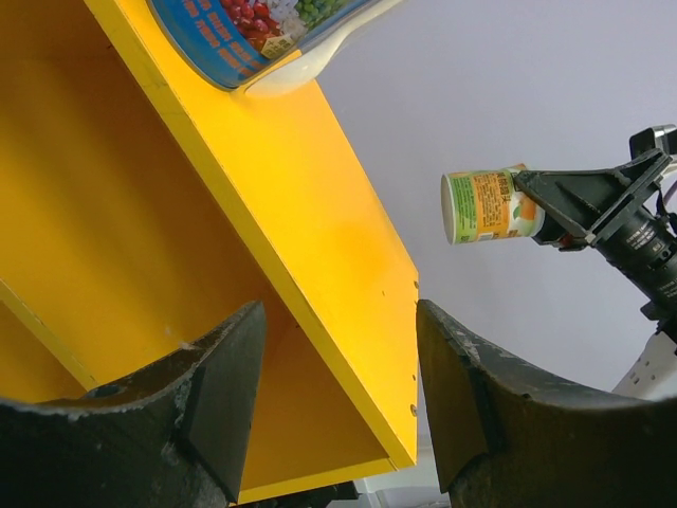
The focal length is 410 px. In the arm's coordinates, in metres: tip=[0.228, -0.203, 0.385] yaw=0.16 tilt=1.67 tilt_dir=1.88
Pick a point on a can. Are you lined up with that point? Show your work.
Can: at (485, 206)
Spot straight below the gripper: (26, 441)
Offset right in the picture ≈ 0.168 m
Offset up in the picture ≈ 0.229 m
Picture right, in the arm's axes = (cos(yaw), sin(yaw)) = (cos(0.16), sin(0.16)) = (0.987, 0.159)
Picture up, in the arm's axes = (-sin(yaw), cos(yaw)) = (-0.159, 0.987)
Move = offset right × picture right + offset up × picture up = 0.168 × (0.987, 0.159) + 0.229 × (-0.159, 0.987) = (0.129, 0.253) m
New position = tip + move = (0.228, -0.203) + (0.129, 0.253) = (0.357, 0.050) m
Length of the move = √(0.129² + 0.253²) = 0.284 m
Lined up (within 0.02 m)? 0.284 ≥ 0.02, so no
